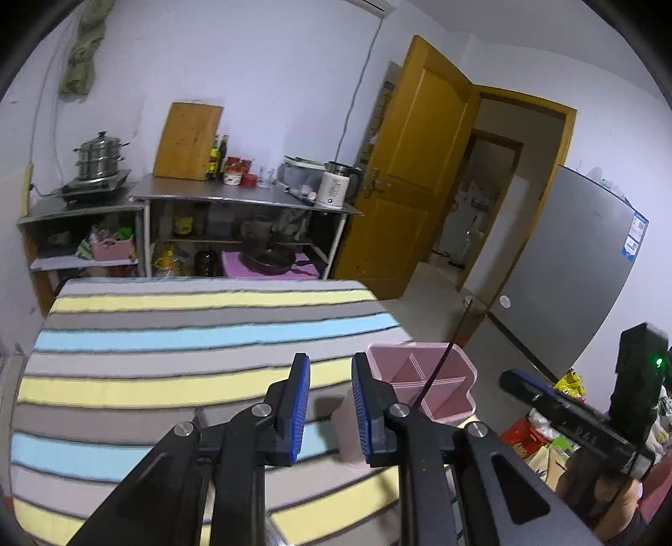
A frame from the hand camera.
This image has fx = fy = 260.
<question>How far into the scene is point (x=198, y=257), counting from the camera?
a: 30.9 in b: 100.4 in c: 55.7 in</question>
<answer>c</answer>
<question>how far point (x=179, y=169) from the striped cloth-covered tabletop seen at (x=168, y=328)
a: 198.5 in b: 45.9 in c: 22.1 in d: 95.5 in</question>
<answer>b</answer>
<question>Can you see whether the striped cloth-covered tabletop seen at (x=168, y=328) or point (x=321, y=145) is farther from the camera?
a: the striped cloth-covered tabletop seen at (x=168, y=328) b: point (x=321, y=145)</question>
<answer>b</answer>
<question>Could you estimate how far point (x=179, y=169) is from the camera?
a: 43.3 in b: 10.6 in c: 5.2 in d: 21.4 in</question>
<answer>a</answer>
